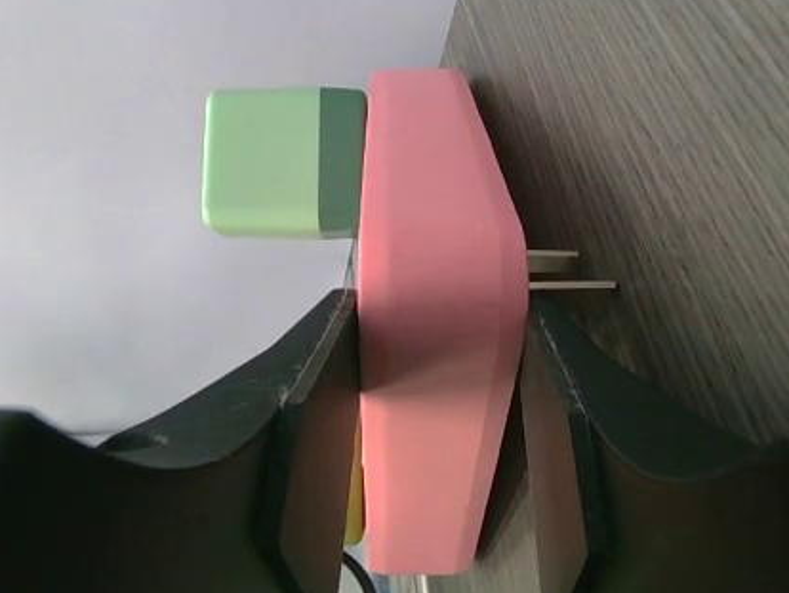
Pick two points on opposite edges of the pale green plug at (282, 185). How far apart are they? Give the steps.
True size ≈ 4.1 cm
Endpoints: (281, 238), (286, 89)
Size in pixels = √((286 − 281)² + (238 − 89)²) = 149 px
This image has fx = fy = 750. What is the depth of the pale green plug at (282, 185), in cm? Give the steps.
Depth = focal length × true size ÷ size in pixels = 750 × 4.1 ÷ 149 = 20.6 cm
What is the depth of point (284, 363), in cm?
10.1
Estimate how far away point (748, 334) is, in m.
0.099
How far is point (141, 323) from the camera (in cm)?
45.7
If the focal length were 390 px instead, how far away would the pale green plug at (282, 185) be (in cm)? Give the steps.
Depth = focal length × true size ÷ size in pixels = 390 × 4.1 ÷ 149 = 10.7 cm
